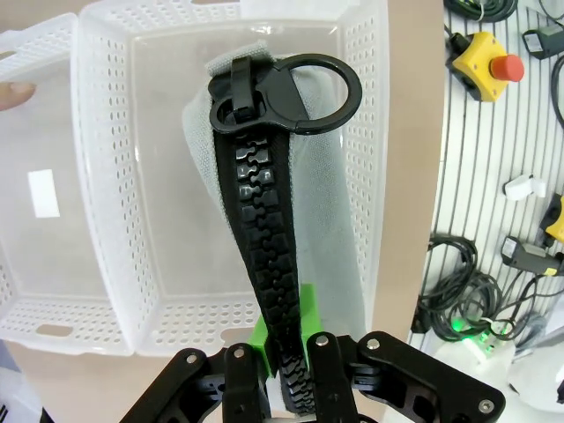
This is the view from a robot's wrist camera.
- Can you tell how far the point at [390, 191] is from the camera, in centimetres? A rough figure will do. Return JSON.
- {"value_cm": 30}
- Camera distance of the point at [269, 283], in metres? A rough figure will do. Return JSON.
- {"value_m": 0.12}
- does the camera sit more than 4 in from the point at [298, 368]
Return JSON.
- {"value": true}
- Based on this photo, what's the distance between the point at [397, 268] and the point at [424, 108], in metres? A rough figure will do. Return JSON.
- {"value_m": 0.17}
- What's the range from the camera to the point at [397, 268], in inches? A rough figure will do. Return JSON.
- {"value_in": 13}
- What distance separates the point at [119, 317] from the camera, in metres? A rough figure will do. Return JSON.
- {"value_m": 0.24}
